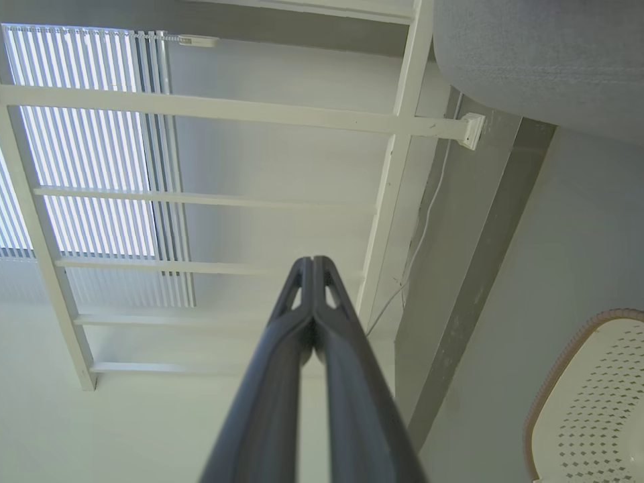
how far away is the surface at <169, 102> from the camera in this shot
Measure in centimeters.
64.2 centimeters.
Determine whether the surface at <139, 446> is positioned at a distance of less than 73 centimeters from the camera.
No.
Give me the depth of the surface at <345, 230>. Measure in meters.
That's 1.093 meters.
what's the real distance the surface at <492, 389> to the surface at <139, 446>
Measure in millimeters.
About 963 millimeters apart.
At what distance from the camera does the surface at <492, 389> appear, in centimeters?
Its depth is about 75.2 centimeters.
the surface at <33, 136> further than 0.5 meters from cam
Yes.
